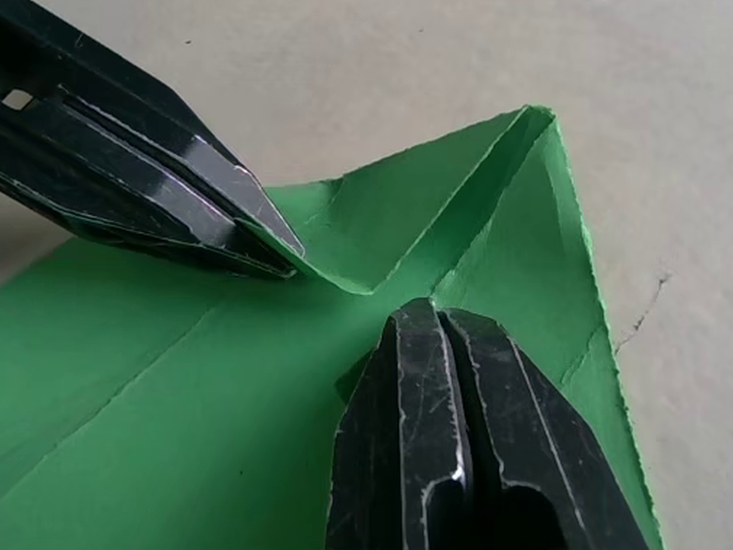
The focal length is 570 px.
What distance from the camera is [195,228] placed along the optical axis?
0.11 metres

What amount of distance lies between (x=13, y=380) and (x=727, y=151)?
0.16m

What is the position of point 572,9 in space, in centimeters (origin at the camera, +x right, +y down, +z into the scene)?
(5.6, -7.2, 14.8)

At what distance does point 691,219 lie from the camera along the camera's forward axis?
0.362 ft

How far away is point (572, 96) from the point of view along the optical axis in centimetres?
13.2

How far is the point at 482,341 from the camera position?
77mm

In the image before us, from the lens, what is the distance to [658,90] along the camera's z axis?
0.13 m

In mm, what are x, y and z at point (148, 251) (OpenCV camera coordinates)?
(-43, -5, 115)

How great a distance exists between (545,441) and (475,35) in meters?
0.12

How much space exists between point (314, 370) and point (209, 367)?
0.068ft

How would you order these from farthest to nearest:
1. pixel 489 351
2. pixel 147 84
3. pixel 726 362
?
1. pixel 147 84
2. pixel 726 362
3. pixel 489 351

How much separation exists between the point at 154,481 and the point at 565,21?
14.4 cm

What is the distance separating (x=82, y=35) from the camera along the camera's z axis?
0.375ft

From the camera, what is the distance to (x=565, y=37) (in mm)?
143

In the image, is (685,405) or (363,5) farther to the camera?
(363,5)

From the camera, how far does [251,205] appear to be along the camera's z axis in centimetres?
11.5

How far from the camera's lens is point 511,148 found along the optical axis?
12.6 cm

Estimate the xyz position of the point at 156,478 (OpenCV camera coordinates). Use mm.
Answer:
(-37, 35, 102)

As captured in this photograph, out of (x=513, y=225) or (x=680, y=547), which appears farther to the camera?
(x=513, y=225)

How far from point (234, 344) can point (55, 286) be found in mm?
46

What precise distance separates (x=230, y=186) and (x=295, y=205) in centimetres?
2.0

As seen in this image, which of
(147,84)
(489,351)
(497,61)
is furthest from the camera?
(497,61)
